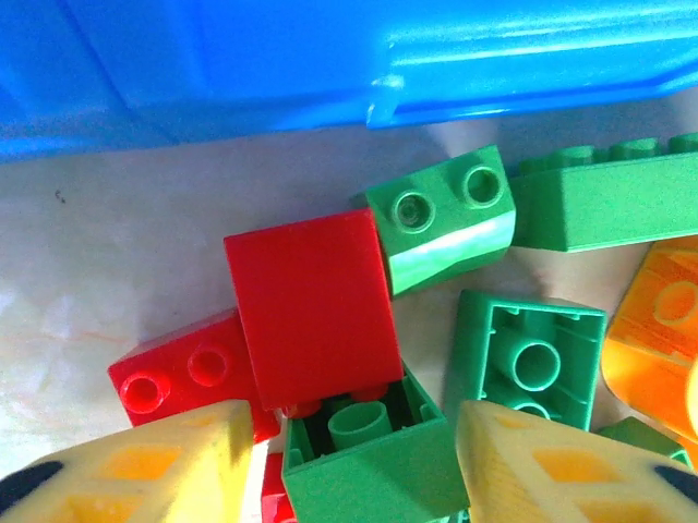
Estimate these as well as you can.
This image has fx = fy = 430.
upturned green brick (x, y): 371,474
nearer the camera, the surface at 624,343 or the surface at 440,76: The surface at 440,76
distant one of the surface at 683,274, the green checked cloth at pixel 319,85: No green checked cloth in view
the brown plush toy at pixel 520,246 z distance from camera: Not visible
